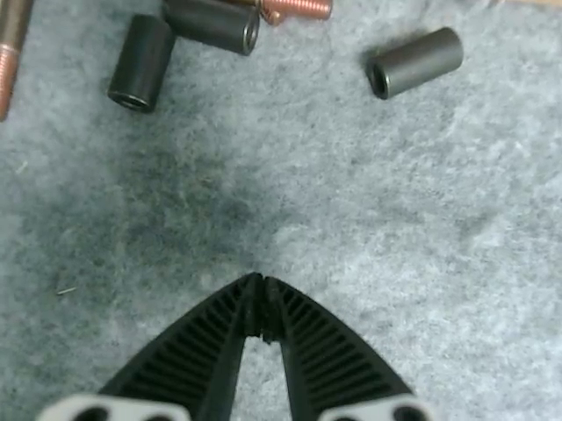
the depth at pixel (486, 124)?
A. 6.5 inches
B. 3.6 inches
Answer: A
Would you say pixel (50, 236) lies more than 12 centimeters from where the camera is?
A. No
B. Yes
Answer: B
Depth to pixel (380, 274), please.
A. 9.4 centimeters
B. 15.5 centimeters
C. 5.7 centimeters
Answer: B
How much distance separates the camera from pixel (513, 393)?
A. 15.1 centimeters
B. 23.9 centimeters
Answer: A
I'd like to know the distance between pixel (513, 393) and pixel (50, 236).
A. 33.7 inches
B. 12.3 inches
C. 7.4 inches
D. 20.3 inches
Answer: C
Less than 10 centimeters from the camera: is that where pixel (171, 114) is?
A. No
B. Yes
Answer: A
